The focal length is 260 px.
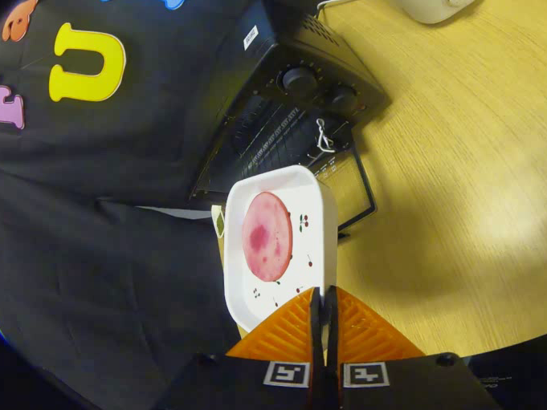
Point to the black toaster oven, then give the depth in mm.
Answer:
(294, 99), 268 mm

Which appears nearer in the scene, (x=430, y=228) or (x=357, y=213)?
(x=430, y=228)

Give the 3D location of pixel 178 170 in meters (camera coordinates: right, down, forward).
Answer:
(-0.374, -0.145, 0.975)

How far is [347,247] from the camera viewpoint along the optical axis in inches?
14.36

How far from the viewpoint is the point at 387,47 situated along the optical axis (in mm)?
312

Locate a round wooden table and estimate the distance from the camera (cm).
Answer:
(517, 132), 15.6 cm

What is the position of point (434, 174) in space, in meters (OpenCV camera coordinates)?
(0.174, -0.037, 0.248)

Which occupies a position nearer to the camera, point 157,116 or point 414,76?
point 414,76

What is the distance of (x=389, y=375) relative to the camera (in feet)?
0.19

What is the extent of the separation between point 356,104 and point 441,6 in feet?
0.64

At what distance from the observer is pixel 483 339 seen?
16.4 centimetres

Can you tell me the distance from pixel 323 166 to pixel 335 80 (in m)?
0.15

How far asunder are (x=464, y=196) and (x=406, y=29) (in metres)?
0.31

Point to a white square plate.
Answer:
[317,212]

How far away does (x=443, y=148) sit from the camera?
0.24 metres

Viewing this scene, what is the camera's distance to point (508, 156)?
167 mm

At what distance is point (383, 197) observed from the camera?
0.31m

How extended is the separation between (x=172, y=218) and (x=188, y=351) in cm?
58.6

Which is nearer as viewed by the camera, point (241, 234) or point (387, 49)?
point (241, 234)

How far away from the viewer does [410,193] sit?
0.28m
